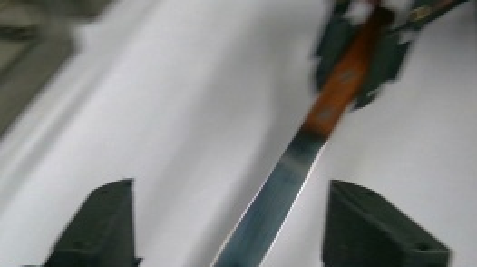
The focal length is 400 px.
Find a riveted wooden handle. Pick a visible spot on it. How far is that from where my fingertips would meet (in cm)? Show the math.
Where the fingertips would meet: pixel (229, 211), depth ≈ 11.4 cm
Riveted wooden handle: pixel (347, 79), depth ≈ 18.4 cm
Forward = object depth − fingertip depth = 18.4 − 11.4 = 7.0 cm
Right of the fingertips ≈ 6.1 cm
Down from the fingertips ≈ -5.7 cm
Total distance = √(forward² + right² + down²) = √(7.0² + 6.1² + (-5.7)²) = 10.9 cm
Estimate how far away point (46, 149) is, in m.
0.22
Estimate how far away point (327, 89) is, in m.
0.18
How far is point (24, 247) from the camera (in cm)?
18.8
